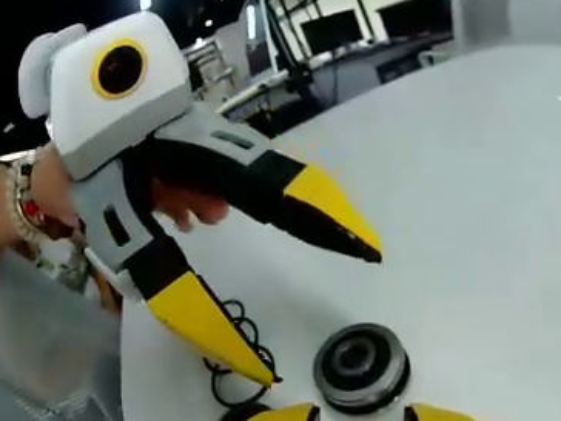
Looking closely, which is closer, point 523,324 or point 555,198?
point 523,324

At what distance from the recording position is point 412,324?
0.487ft

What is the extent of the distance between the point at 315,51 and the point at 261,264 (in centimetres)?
274.1

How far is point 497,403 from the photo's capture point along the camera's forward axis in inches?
3.58

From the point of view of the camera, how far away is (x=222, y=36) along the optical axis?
5.498 m

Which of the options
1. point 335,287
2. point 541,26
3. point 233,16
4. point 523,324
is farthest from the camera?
point 233,16

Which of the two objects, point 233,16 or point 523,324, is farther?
point 233,16

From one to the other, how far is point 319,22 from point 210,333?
2.923 metres

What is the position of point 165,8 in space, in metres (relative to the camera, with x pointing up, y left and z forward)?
(2.937, 1.863, 3.923)

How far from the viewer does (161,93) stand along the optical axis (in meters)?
0.145

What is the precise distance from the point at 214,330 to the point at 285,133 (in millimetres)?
584

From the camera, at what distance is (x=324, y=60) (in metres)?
2.601

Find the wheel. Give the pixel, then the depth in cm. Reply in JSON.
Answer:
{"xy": [361, 367], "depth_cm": 12.0}

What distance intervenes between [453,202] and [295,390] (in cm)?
17.2

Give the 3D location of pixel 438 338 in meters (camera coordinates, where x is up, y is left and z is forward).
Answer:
(-0.061, -0.074, 0.133)

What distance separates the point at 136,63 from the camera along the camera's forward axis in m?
0.130

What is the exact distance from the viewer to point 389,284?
7.10 inches

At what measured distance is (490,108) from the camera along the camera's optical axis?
347 mm
